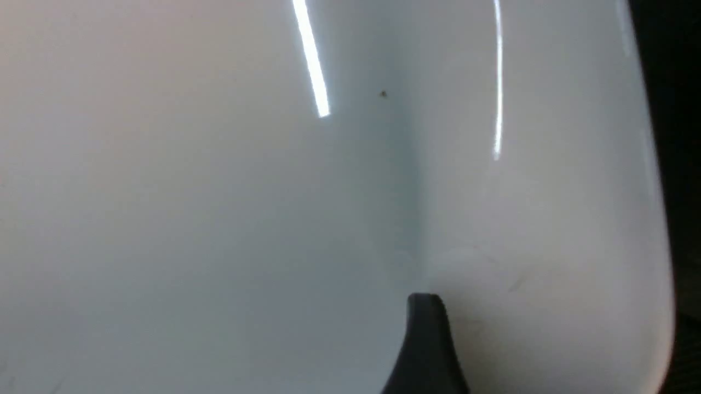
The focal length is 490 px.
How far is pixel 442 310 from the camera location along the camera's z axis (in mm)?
107

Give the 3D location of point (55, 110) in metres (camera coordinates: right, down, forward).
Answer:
(-0.085, -0.027, 0.143)

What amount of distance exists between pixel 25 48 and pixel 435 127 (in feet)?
0.386

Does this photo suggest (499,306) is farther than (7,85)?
No

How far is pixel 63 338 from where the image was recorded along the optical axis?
16.3 cm

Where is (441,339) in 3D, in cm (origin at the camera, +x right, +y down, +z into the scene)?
(1.7, 2.6, 9.6)

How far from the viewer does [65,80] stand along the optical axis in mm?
140

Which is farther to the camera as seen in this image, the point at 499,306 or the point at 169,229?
the point at 169,229

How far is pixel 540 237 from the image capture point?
115 mm

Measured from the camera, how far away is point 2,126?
0.485ft

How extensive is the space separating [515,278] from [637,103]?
0.047 m

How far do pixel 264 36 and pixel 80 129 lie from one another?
0.062 m

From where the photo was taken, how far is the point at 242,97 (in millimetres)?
131

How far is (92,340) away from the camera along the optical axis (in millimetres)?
160

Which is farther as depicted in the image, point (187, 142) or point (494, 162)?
point (187, 142)

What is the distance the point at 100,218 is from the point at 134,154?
0.079 feet

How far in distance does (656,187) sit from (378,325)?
0.246ft

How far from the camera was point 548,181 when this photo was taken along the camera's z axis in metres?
0.113

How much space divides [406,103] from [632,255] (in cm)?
6.3

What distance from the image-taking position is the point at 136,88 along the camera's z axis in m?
0.136

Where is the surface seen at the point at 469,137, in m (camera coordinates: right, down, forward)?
(0.028, -0.016, 0.117)
